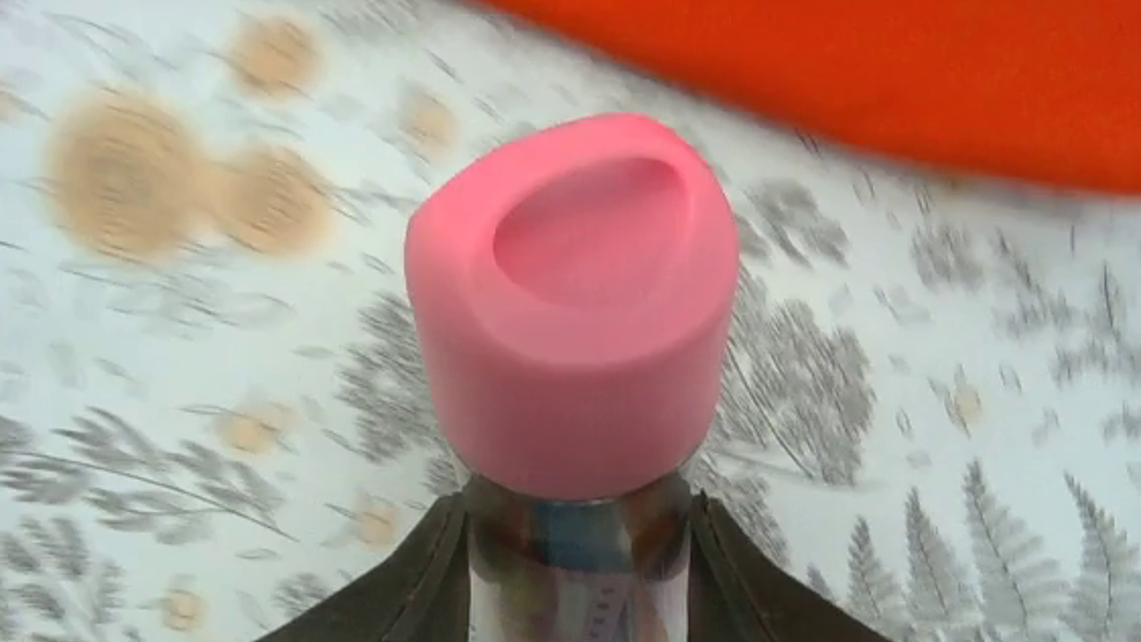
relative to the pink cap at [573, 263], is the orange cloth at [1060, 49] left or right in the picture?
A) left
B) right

B

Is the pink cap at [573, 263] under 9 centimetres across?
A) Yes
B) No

A

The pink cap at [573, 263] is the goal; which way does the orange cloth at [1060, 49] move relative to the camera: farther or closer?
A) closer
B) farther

A

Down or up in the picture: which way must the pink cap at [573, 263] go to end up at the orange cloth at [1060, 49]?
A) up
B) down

A

